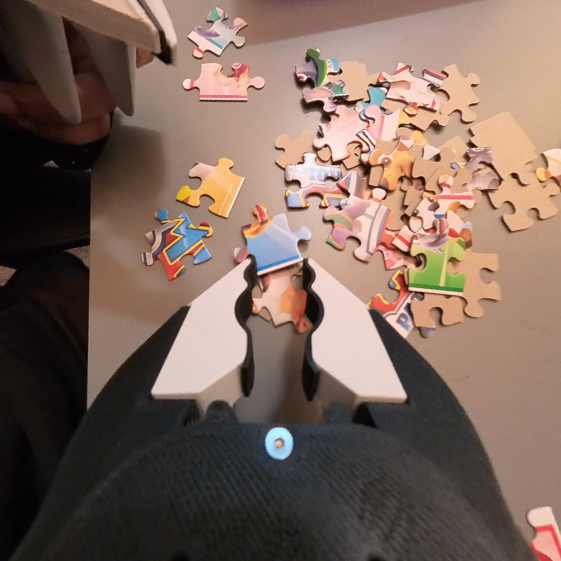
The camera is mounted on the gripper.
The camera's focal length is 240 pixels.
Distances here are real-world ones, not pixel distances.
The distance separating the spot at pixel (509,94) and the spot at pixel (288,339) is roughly 10.0 in.
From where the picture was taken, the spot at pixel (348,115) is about 7.0 in away.
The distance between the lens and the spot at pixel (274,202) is 6.7 in.
